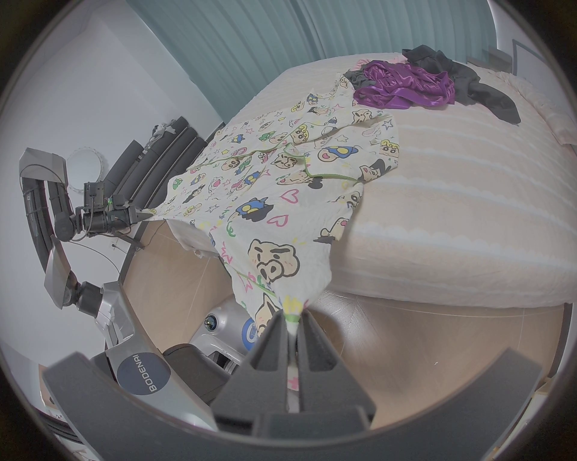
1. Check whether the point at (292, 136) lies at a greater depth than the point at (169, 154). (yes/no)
No.
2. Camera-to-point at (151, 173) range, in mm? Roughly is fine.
1295 mm.
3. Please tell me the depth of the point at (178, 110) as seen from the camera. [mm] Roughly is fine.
1383 mm.
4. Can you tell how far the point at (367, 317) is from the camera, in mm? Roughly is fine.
465 mm.
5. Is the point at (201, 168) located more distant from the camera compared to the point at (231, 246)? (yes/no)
Yes.
